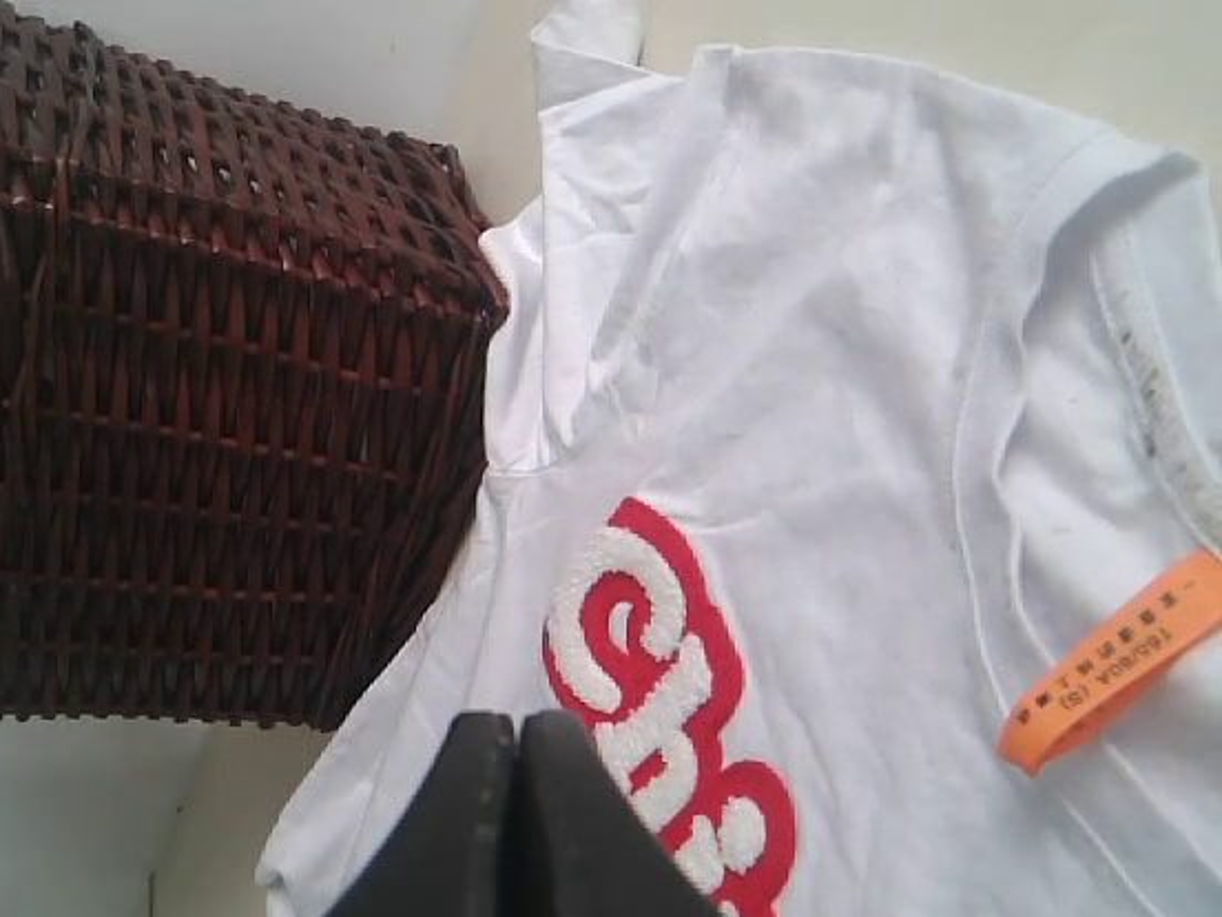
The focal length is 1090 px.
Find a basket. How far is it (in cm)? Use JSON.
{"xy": [96, 377], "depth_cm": 43.6}
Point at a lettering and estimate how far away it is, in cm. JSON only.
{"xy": [658, 698], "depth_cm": 35.2}
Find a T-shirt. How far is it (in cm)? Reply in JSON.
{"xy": [846, 377], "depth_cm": 29.8}
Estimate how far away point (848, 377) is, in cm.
29.8
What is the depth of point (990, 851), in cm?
23.9
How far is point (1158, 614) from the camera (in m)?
0.205
